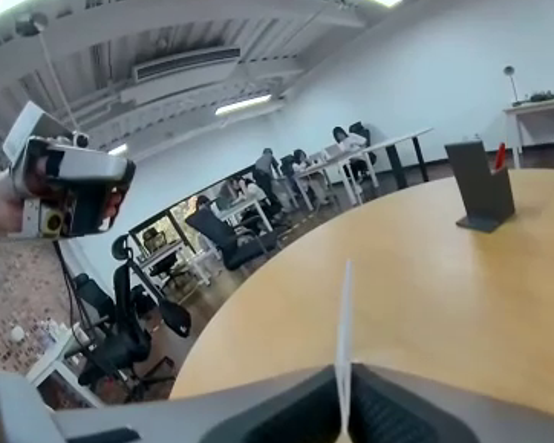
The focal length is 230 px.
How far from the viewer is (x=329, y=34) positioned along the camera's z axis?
370.3cm

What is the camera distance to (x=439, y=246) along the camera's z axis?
340 mm

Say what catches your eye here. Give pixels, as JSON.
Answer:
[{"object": "thin white card", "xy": [346, 330]}]

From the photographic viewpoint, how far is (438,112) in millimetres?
2915

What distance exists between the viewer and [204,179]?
18.424ft

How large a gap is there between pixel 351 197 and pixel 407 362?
3.620 meters

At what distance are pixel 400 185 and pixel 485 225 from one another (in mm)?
2848

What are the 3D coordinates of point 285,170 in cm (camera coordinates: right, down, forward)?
(16.3, -112.7, 512.1)

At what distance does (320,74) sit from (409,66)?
1.898 metres

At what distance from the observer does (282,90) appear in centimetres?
535.5

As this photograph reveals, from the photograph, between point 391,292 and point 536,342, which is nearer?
point 536,342

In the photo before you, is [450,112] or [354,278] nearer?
[354,278]

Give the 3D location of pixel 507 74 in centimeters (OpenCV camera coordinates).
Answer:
(249.1, -187.9, 160.4)

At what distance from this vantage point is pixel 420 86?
9.700 feet

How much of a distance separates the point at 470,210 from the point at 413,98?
3898 millimetres

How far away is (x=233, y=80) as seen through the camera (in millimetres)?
3956

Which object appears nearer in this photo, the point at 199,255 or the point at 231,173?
the point at 199,255

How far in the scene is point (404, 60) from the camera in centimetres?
294.4
